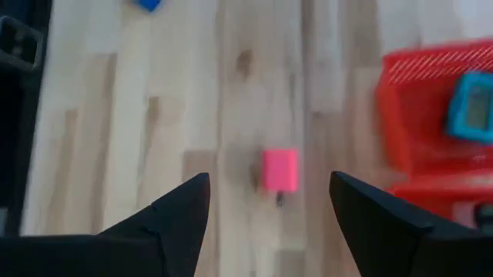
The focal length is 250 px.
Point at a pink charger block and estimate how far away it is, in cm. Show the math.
Location: (280, 158)
Edges: (280, 149), (280, 191)
Apparent span = 191 - 149 = 42 px
True span: about 3.8 cm
Distance = focal length * true span / apparent span = 250 * 3.8 / 42 = 22.6 cm
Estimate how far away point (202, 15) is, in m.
0.298
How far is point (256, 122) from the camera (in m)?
0.271
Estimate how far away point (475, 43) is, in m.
0.214
